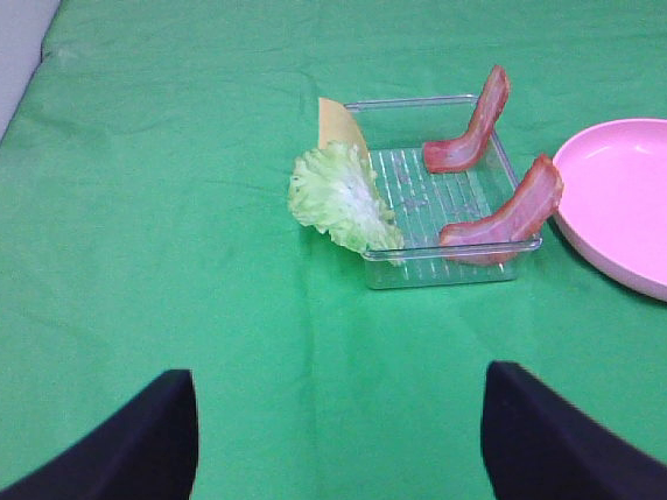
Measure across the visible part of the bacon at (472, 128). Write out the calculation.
Real size ≈ 10.1 cm
Endpoints: (433, 172), (510, 86)
Size in pixels = √((510 − 433)² + (172 − 86)²) = 115 px
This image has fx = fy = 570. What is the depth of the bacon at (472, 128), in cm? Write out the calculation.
Distance = focal length × real size ÷ size in pixels = 570 × 10.1 ÷ 115 = 50.1 cm
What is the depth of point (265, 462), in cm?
36.1
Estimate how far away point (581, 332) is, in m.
0.42
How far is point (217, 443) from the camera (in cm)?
36.9
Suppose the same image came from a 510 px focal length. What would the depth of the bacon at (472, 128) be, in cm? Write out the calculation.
Distance = focal length × real size ÷ size in pixels = 510 × 10.1 ÷ 115 = 44.8 cm
